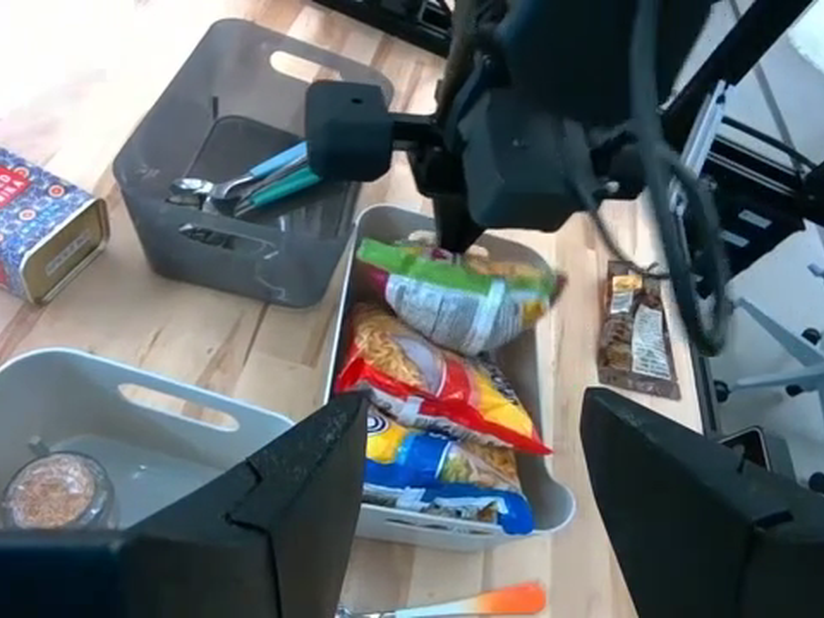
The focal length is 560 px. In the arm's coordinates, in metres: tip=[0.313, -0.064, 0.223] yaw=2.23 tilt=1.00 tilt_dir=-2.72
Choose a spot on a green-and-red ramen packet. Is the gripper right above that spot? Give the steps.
Green-and-red ramen packet: at (460, 299)
Where the gripper would land: (292, 593)
Error right in the image ≈ 0.057 m
Error up in the image ≈ 0.133 m
Image right, in the arm's axes = (cos(yaw), sin(yaw)) = (cos(2.23), sin(2.23)) = (-0.612, 0.790)
Image up, in the arm's axes = (-sin(yaw), cos(yaw)) = (-0.790, -0.612)
Move = error right · image right + error up · image up = 0.057 · (-0.612, 0.790) + 0.133 · (-0.790, -0.612) = (-0.140, -0.036) m
Target = tip + move = (0.313, -0.064) + (-0.140, -0.036) = (0.173, -0.100) m
Distance to move = √((-0.140)² + (-0.036)²) = 0.145 m
Lined up (within 0.02 m)? 0.145 ≥ 0.02, so no
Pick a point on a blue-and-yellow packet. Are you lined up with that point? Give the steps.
Blue-and-yellow packet: at (431, 472)
Where the gripper would land: (292, 593)
Error right in the image ≈ 0.043 m
Error up in the image ≈ 0.040 m
Image right, in the arm's axes = (cos(yaw), sin(yaw)) = (cos(2.23), sin(2.23)) = (-0.612, 0.790)
Image up, in the arm's axes = (-sin(yaw), cos(yaw)) = (-0.790, -0.612)
Move = error right · image right + error up · image up = 0.043 · (-0.612, 0.790) + 0.040 · (-0.790, -0.612) = (-0.058, 0.009) m
Target = tip + move = (0.313, -0.064) + (-0.058, 0.009) = (0.255, -0.055) m
Distance to move = √((-0.058)² + 0.009²) = 0.059 m
Lined up (within 0.02 m)? 0.059 ≥ 0.02, so no
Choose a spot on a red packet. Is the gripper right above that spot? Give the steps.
Red packet: at (426, 387)
Where the gripper would land: (292, 593)
Error right in the image ≈ 0.040 m
Error up in the image ≈ 0.081 m
Image right, in the arm's axes = (cos(yaw), sin(yaw)) = (cos(2.23), sin(2.23)) = (-0.612, 0.790)
Image up, in the arm's axes = (-sin(yaw), cos(yaw)) = (-0.790, -0.612)
Move = error right · image right + error up · image up = 0.040 · (-0.612, 0.790) + 0.081 · (-0.790, -0.612) = (-0.088, -0.018) m
Target = tip + move = (0.313, -0.064) + (-0.088, -0.018) = (0.225, -0.082) m
Distance to move = √((-0.088)² + (-0.018)²) = 0.090 m
Lined up (within 0.02 m)? 0.090 ≥ 0.02, so no
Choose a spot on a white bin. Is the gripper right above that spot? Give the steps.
White bin: at (558, 503)
Where the gripper would land: (292, 593)
Error right in the image ≈ 0.127 m
Error up in the image ≈ 0.042 m
Image right, in the arm's axes = (cos(yaw), sin(yaw)) = (cos(2.23), sin(2.23)) = (-0.612, 0.790)
Image up, in the arm's axes = (-sin(yaw), cos(yaw)) = (-0.790, -0.612)
Move = error right · image right + error up · image up = 0.127 · (-0.612, 0.790) + 0.042 · (-0.790, -0.612) = (-0.111, 0.075) m
Target = tip + move = (0.313, -0.064) + (-0.111, 0.075) = (0.202, 0.011) m
Distance to move = √((-0.111)² + 0.075²) = 0.134 m
Lined up (within 0.02 m)? 0.134 ≥ 0.02, so no
